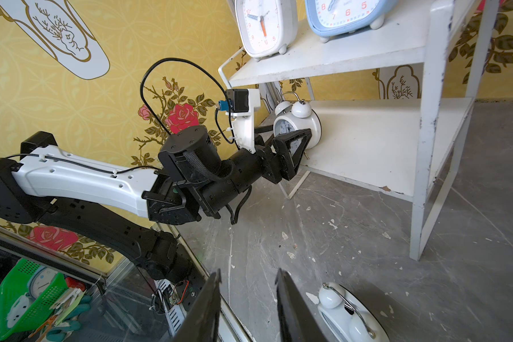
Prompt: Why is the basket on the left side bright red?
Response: The basket on the left is actually green.

Prompt: Is my hand nearer to the white square clock at column 264, row 25 or to the point at column 347, row 313?
Response: point at column 347, row 313

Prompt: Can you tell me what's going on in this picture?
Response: A black and white robot arm is reaching toward a small round clock on the lower level of a white shelf, with more clocks above and floral yellow wallpaper behind.

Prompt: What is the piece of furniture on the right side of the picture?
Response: It's a white shelf unit with some worn paint.

